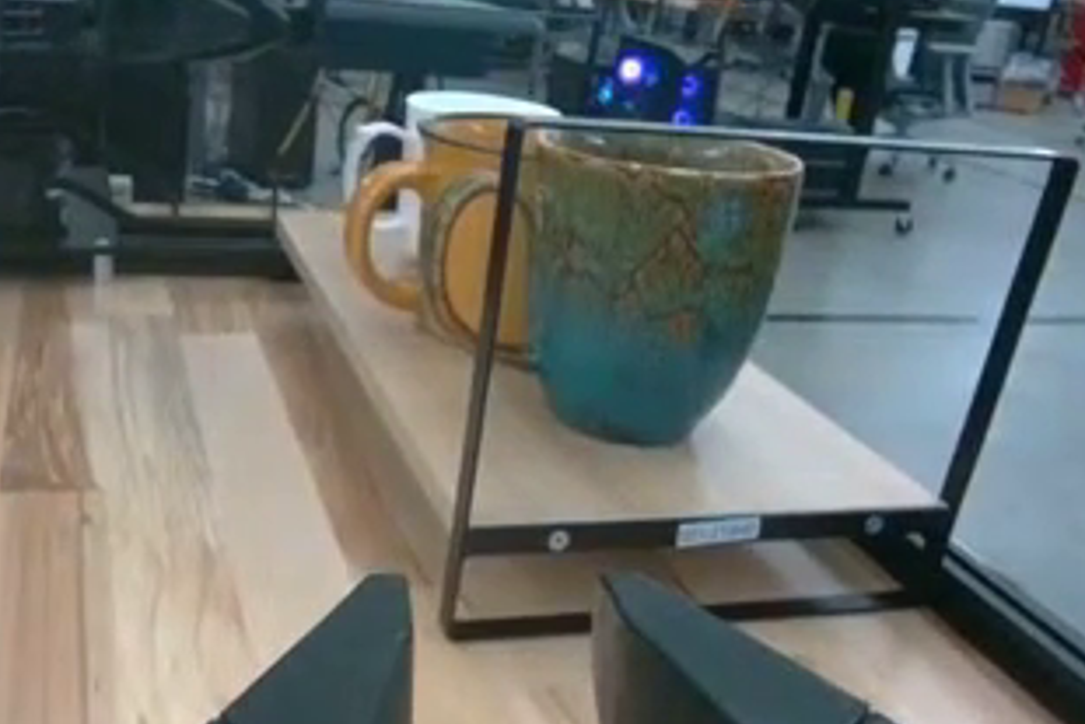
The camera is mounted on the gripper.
> The shelf board near (775, 463) is how far from the camera? Reply in plain English.
It's 18.1 in away.
> open gripper how much for the speckled olive-and-teal glazed mug near (656, 204)? Reply in plain English.
roughly 3.5 in
> How far away does the speckled olive-and-teal glazed mug near (656, 204) sit from the point where this was shot? Reply in plain English.
Looks like 15.9 in.
